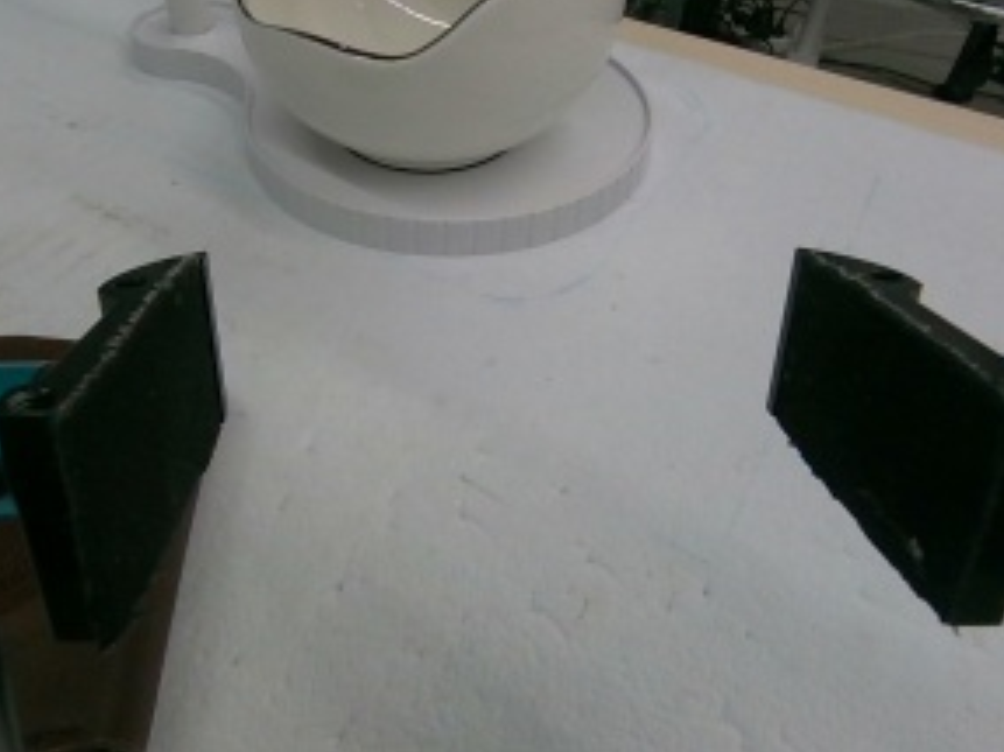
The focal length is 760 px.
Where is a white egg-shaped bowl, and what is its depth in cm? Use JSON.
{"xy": [470, 82], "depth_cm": 22.7}
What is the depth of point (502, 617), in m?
0.175
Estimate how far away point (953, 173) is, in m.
0.307
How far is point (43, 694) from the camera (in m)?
0.138
